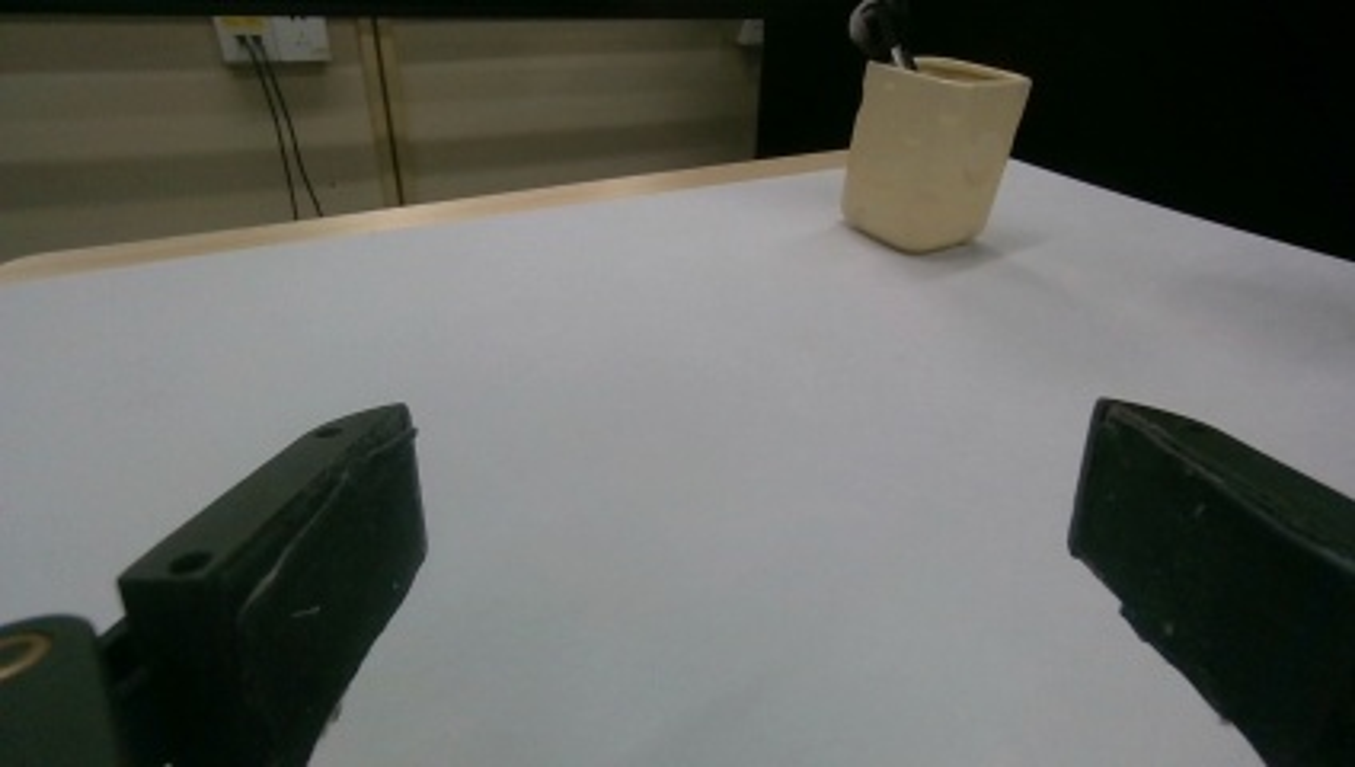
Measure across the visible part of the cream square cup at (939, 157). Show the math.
Real span ≈ 9.6 cm
Opposite edges: (854, 138), (1001, 171)
Apparent span = √((1001 − 854)² + (171 − 138)²) = 151 px
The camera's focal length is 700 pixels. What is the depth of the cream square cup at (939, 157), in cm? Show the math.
Distance = focal length × real span / apparent span = 700 × 9.6 / 151 = 44.5 cm
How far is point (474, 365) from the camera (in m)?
0.315
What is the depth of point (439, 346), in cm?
32.6
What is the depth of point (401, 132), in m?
1.447
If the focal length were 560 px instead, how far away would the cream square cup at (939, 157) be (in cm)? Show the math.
Distance = focal length × real span / apparent span = 560 × 9.6 / 151 = 35.6 cm
